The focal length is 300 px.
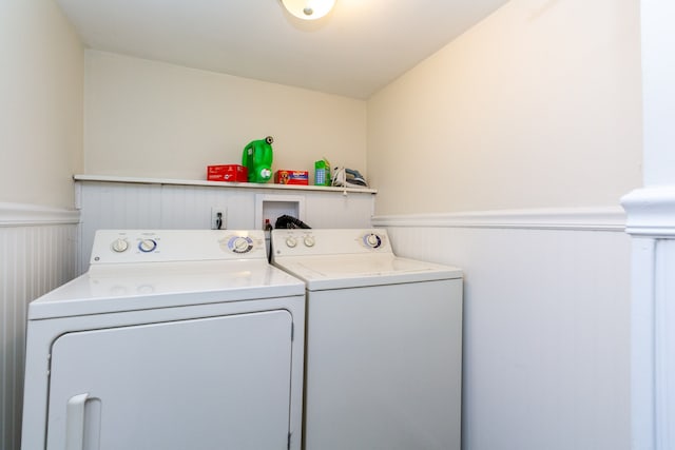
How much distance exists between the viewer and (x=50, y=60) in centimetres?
123

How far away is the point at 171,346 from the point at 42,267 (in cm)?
80

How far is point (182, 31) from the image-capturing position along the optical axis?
59.3 inches

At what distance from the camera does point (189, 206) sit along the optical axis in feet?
5.92

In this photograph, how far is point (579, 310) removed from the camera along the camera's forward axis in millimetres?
1006

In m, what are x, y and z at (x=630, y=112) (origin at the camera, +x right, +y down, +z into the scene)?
(0.88, -0.34, 0.90)

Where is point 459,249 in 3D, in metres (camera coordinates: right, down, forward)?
(0.59, 0.12, 1.45)

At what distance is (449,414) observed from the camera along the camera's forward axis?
1323mm

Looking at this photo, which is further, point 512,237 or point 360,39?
point 360,39

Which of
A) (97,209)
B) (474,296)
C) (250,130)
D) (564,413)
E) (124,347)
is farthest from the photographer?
(250,130)

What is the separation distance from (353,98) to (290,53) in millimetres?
732

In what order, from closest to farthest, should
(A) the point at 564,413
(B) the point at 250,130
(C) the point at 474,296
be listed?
(A) the point at 564,413 < (C) the point at 474,296 < (B) the point at 250,130

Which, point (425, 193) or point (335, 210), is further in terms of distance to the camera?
point (335, 210)

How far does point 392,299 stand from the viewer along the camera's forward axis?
120 cm

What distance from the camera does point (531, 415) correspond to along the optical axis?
3.75 ft

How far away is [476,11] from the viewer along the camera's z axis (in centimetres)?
132

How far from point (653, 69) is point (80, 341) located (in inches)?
55.3

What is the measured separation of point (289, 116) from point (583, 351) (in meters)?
2.00

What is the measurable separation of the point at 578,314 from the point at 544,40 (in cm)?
100

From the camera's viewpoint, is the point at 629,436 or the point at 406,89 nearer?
the point at 629,436

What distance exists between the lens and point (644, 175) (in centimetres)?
53

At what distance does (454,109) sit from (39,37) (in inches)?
69.9

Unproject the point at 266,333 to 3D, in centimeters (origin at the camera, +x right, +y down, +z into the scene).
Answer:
(-24, 36, 99)
